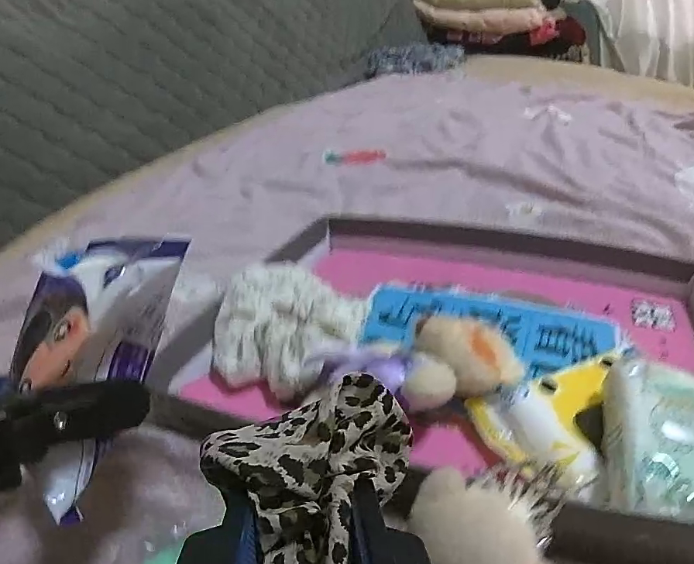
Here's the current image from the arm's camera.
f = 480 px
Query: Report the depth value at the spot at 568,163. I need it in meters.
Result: 0.505
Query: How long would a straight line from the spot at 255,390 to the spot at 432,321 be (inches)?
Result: 4.0
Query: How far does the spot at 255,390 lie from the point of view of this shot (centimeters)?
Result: 24.9
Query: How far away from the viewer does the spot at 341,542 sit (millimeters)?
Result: 91
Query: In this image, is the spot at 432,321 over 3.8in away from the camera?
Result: yes
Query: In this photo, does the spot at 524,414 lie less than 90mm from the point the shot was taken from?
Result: no
